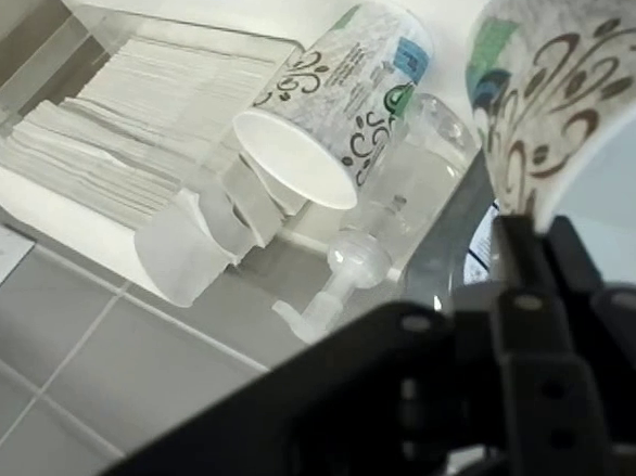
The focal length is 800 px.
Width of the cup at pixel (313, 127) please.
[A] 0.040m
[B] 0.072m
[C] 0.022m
B
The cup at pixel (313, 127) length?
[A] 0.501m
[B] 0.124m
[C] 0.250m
B
